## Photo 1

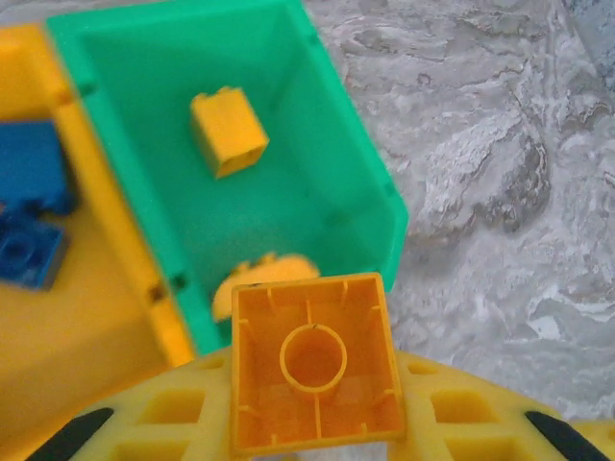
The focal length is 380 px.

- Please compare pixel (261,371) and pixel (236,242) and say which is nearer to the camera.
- Pixel (261,371)
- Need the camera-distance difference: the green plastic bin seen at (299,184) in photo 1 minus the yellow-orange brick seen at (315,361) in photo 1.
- 182 millimeters
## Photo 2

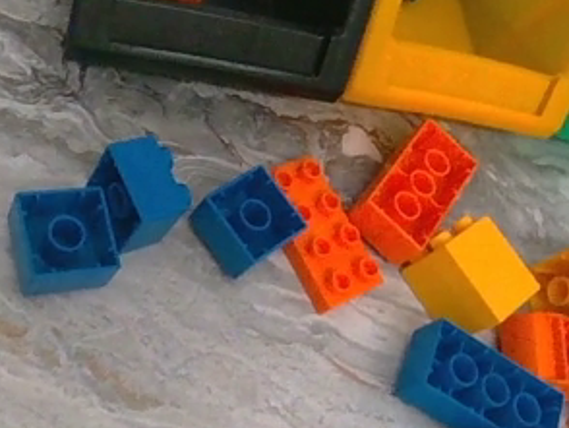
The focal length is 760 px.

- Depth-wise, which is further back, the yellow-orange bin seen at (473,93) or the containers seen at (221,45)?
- The yellow-orange bin
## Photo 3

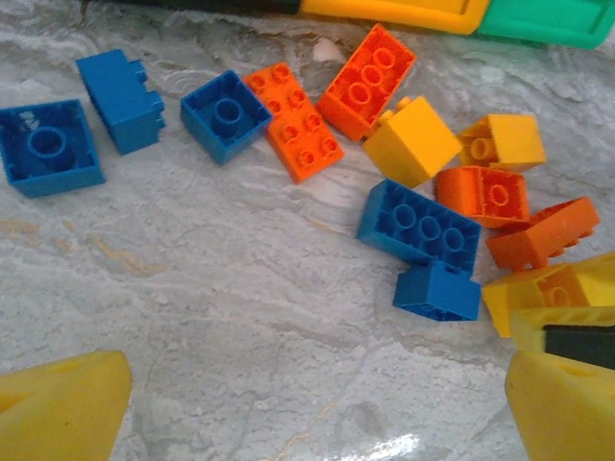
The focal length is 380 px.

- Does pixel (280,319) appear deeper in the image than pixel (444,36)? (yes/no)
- No
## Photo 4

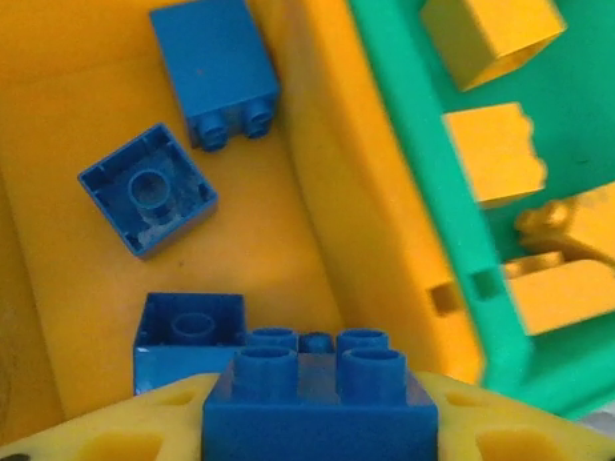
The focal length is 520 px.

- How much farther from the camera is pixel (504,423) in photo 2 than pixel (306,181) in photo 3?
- 104 millimeters
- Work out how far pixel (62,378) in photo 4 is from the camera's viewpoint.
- 172 millimeters
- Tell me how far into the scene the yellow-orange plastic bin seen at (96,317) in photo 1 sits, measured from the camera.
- 204 millimeters
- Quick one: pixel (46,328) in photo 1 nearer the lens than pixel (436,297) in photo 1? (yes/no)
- Yes
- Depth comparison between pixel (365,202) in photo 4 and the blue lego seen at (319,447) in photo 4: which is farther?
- Pixel (365,202) in photo 4
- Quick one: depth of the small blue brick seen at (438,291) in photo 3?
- 184 millimeters
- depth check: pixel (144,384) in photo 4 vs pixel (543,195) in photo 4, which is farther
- Pixel (543,195) in photo 4
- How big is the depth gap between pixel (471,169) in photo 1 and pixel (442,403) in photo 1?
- 253 millimeters
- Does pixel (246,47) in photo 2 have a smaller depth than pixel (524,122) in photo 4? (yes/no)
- No
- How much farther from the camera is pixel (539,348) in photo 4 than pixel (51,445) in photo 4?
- 102 millimeters
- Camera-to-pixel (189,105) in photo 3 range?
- 177 millimeters
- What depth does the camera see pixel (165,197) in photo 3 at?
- 182 millimeters
